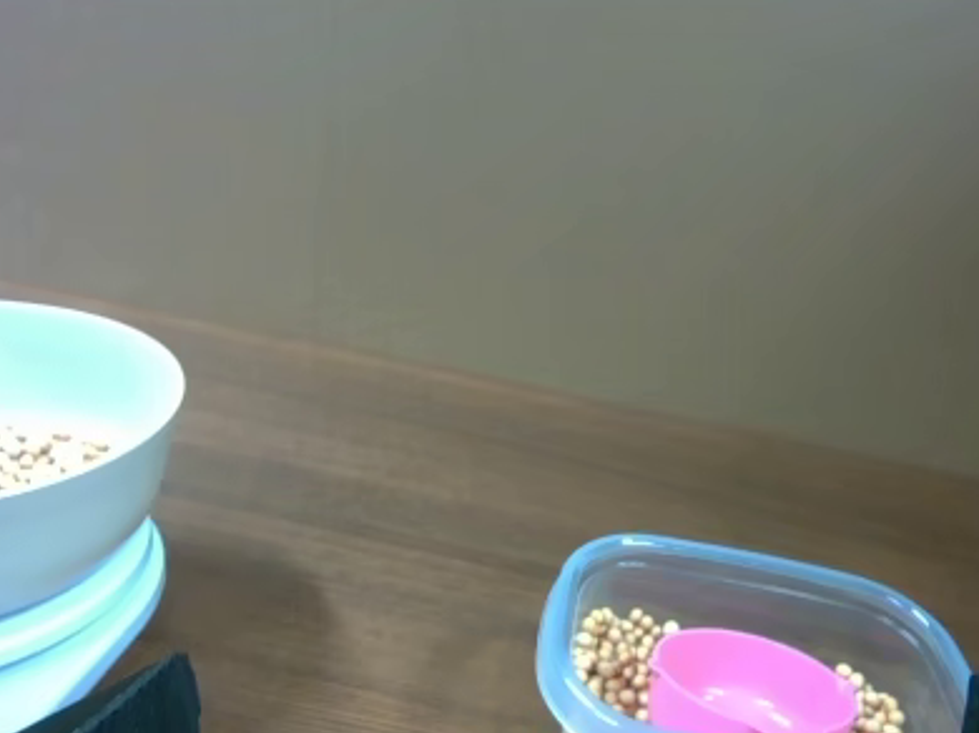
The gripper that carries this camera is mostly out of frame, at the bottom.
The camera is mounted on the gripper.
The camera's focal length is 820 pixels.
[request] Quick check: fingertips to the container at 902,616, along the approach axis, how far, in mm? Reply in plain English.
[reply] For the fingertips to be even with the container at 902,616, the arm must advance 197 mm.
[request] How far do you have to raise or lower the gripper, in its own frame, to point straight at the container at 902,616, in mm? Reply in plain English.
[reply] The gripper's vertical error to the container at 902,616, expressed in its own frame, is 145 mm down.
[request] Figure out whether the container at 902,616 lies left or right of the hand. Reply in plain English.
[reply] Relative to the end effector, the container at 902,616 falls on the right.
